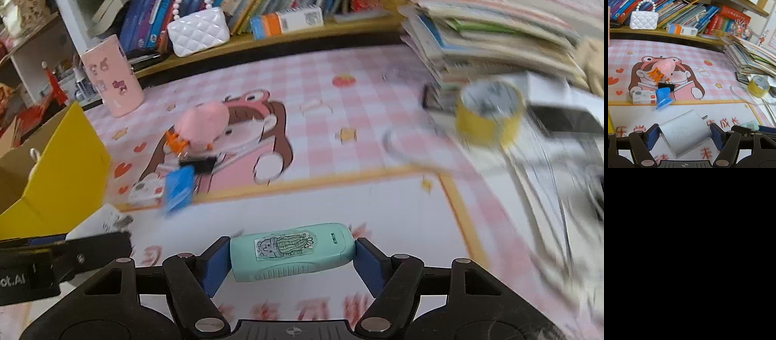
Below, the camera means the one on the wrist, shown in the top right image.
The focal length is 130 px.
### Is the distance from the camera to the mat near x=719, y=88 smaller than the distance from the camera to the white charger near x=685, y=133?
No.

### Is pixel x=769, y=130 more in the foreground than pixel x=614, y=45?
Yes.

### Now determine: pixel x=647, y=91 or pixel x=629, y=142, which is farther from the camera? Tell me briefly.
Pixel x=647, y=91, I'd say.

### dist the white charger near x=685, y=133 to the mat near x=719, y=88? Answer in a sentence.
They're about 29.1 centimeters apart.

